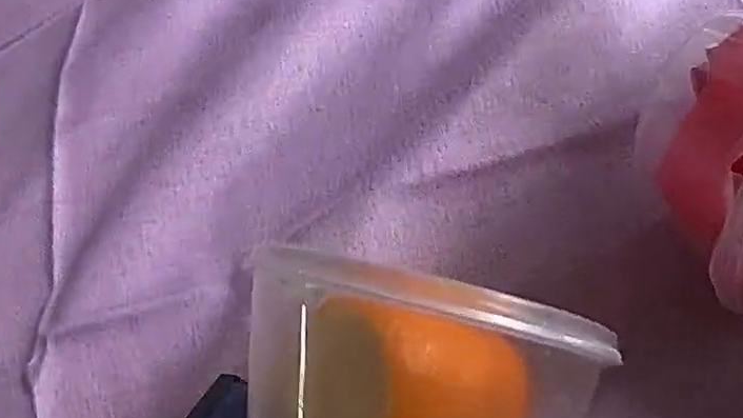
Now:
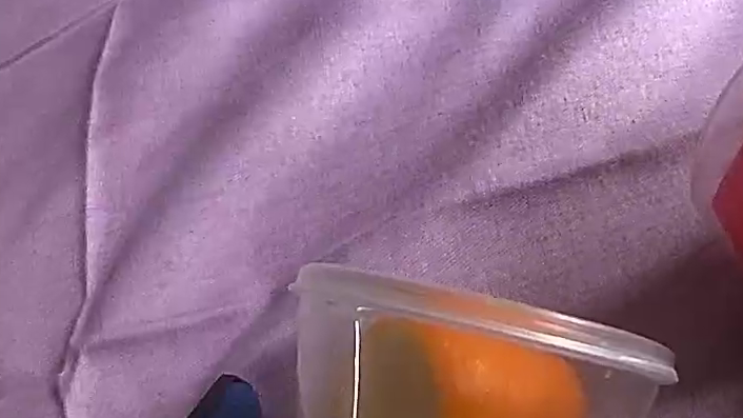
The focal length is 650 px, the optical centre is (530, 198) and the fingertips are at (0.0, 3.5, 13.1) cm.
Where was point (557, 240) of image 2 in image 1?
[504, 221]
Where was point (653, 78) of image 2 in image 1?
[600, 60]
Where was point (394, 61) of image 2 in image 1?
[348, 49]
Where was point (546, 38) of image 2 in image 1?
[497, 23]
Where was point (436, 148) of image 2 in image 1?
[387, 133]
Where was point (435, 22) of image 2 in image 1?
[389, 10]
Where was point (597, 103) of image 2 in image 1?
[544, 86]
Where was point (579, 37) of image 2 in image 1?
[528, 21]
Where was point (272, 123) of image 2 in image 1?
[229, 113]
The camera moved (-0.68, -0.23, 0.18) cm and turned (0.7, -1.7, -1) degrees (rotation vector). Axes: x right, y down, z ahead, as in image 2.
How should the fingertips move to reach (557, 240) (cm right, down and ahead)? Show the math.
Match in image 1: (504, 221)
Lens distortion: small
Corrected for the turn = (504, 221) rotated by (-0.7, 1.7, 1) degrees = (523, 229)
Parallax in x = 523 - 557 = -34 px
Pixels from centre = 523 - 530 = -7 px
Depth = (focal length * move right - pixels from centre * move ahead) / parallax = (650 * (-0.68) - (-7) * 0.18) / (-34) = (-442 - (-1.26)) / (-34) = -440.74 / (-34) = 13.0 cm
Right of the camera = (x - centre x) * depth / focal length = (557 - 530) * 13.0 / 650 = 0.5 cm
Down from the camera = (y - centre y) * depth / focal length = (240 - 198) * 13.0 / 650 = 0.8 cm
Offset = (right, down, depth) - fingertips = (0.5, 0.8, 13.0) - (0.0, 3.5, 13.1) = (0.5, -2.7, -0.1) cm
Would the fingertips close on that exact spot? no
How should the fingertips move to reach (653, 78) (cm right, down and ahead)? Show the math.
Match in image 1: (600, 60)
Lens distortion: small
Corrected for the turn = (600, 60) rotated by (-0.7, 1.7, 1) degrees = (622, 69)
Parallax in x = 622 - 653 = -31 px
Pixels from centre = 622 - 530 = 92 px
Depth = (focal length * move right - pixels from centre * move ahead) / parallax = (650 * (-0.68) - 92 * 0.18) / (-31) = (-442 - 16.56) / (-31) = -458.56 / (-31) = 14.8 cm
Right of the camera = (x - centre x) * depth / focal length = (653 - 530) * 14.8 / 650 = 2.8 cm
Down from the camera = (y - centre y) * depth / focal length = (78 - 198) * 14.8 / 650 = -2.7 cm
Offset = (right, down, depth) - fingertips = (2.8, -2.7, 14.8) - (0.0, 3.5, 13.1) = (2.8, -6.2, 1.7) cm
Would the fingertips close on that exact spot? no
